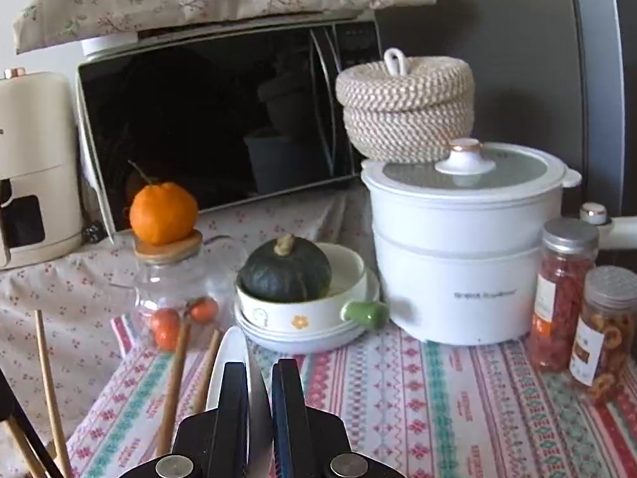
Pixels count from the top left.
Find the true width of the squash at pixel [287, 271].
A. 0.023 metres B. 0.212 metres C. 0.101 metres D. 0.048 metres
C.
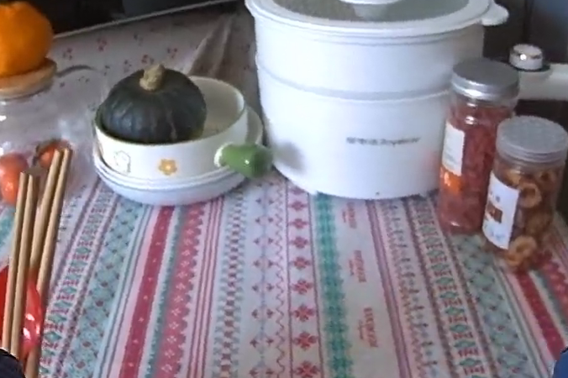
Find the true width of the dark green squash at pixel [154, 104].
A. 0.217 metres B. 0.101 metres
B.
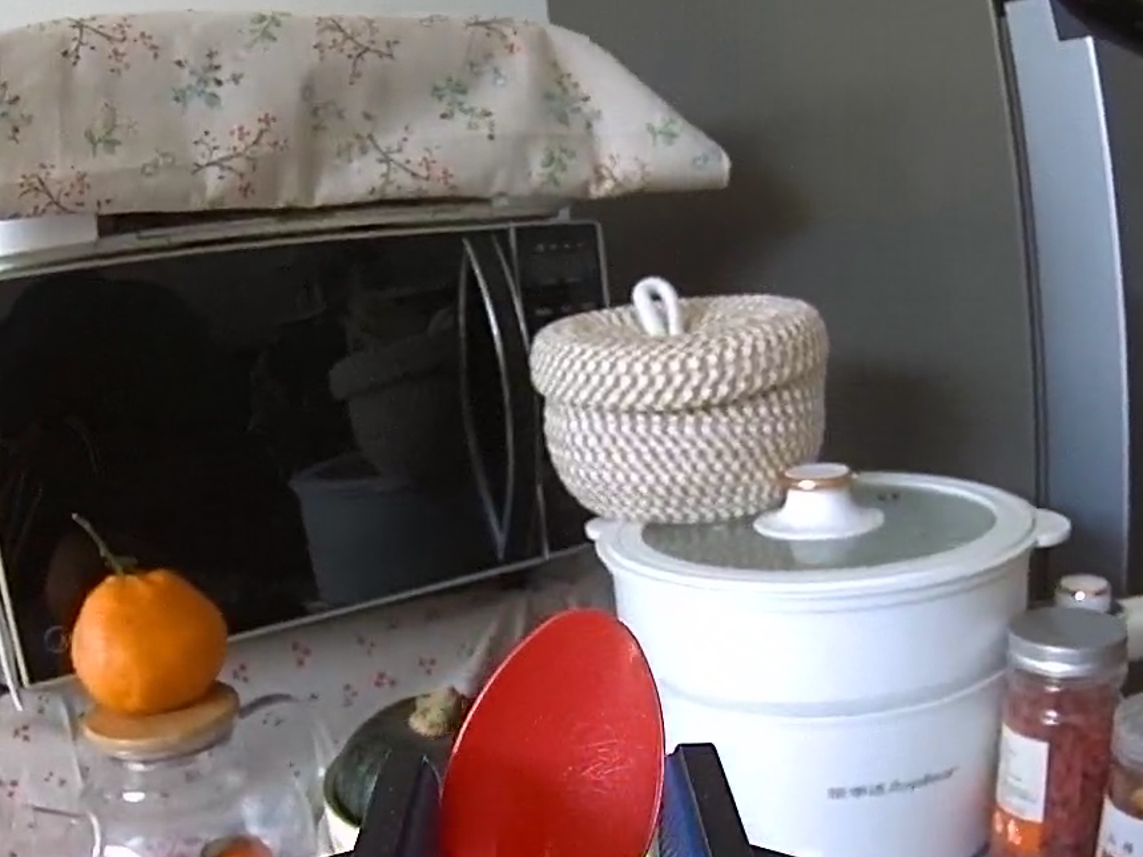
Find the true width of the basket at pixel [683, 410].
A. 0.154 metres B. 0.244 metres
A.
